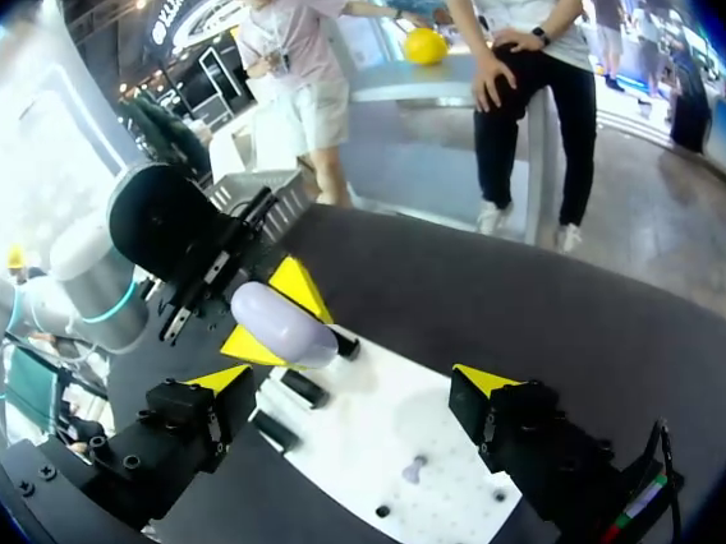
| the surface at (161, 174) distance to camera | 13.1 cm |
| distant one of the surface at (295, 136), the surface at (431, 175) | the surface at (431, 175) |
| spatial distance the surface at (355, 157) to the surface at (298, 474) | 192.5 cm |
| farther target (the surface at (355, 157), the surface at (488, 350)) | the surface at (355, 157) |
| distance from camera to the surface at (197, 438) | 5.4 cm |
